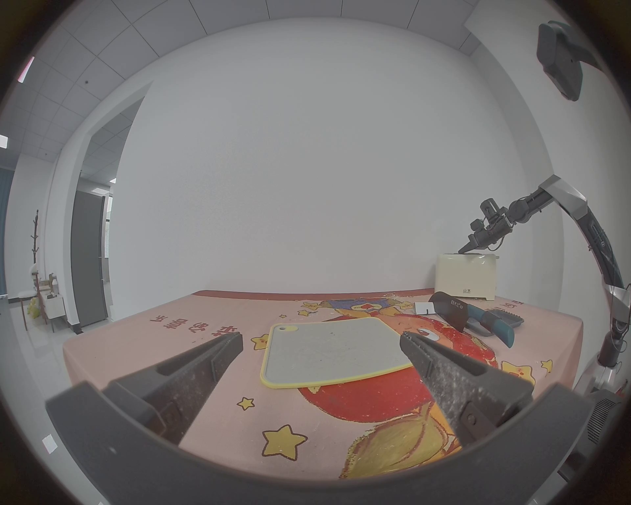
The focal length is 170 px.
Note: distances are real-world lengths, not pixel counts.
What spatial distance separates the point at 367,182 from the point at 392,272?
389 mm

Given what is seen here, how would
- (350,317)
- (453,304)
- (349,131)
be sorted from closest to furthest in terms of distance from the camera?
(453,304), (350,317), (349,131)

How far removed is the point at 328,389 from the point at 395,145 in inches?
35.55

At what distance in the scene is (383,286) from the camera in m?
0.671

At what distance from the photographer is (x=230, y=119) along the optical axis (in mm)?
649

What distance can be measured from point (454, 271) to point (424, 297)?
144mm

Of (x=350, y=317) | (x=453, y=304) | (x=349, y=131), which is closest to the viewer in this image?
(x=453, y=304)

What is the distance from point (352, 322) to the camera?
1.259ft

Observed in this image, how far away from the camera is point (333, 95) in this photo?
64.4cm

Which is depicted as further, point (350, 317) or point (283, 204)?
point (283, 204)

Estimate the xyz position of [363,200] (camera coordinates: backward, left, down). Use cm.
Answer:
(-67.4, -19.9, -21.2)

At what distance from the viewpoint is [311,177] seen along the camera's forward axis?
675 millimetres

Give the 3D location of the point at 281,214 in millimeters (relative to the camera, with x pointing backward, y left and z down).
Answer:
(-676, 135, -151)

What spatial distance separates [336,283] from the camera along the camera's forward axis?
2.204 ft

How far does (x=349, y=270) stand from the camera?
672 mm

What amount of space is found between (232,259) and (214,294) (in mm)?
162

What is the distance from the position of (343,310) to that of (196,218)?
2.388 feet

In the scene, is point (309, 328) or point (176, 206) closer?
point (309, 328)

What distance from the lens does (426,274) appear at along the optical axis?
2.194 feet

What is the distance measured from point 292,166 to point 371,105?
1.680 ft

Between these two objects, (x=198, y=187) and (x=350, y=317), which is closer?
(x=350, y=317)

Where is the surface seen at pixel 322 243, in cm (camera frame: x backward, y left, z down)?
(-67.4, -3.0, -3.4)

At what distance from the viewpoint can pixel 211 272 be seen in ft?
2.213
